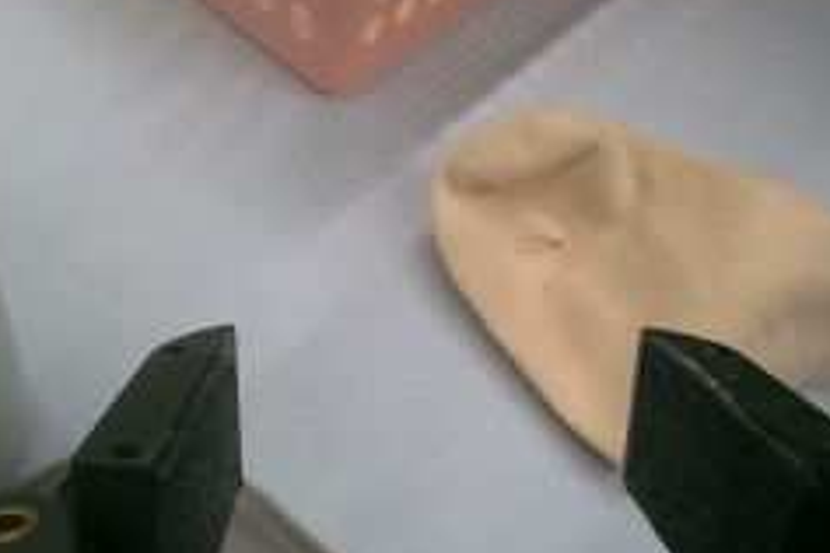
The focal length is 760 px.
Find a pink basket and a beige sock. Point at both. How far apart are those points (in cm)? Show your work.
Pink basket: pixel (337, 12), depth ≈ 20.4 cm
Beige sock: pixel (611, 236), depth ≈ 21.2 cm
Gap in the image plane ≈ 9.6 cm
Depth gap = 21.2 − 20.4 = 0.8 cm
Distance = √(gap in the image plane² + depth gap²) = √(9.6² + 0.8²) = 9.6 cm
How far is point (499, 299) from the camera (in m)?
0.201
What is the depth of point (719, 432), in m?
0.087
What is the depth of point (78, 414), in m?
0.175
